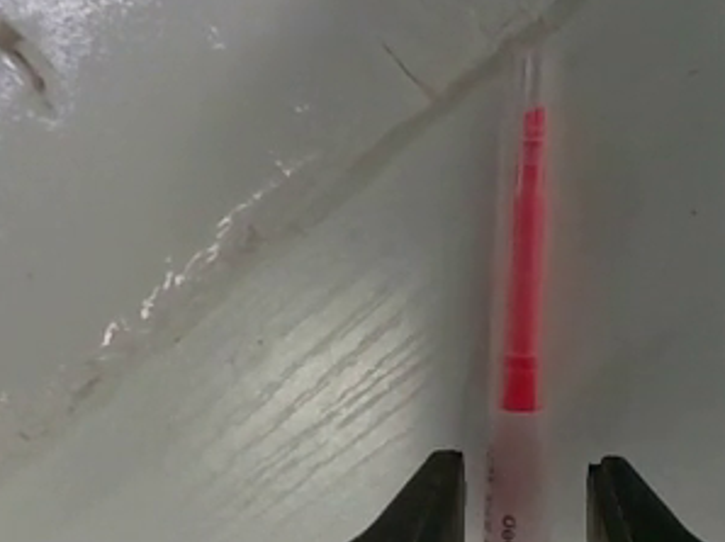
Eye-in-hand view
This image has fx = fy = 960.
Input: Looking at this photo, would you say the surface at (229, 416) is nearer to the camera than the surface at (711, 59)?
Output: no
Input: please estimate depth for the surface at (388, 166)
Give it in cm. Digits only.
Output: 14.2
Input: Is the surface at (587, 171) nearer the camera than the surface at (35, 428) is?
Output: yes
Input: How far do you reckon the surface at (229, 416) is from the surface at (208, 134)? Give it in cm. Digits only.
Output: 4.5
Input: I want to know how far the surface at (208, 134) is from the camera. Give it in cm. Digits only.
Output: 14.3
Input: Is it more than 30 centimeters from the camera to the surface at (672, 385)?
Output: no
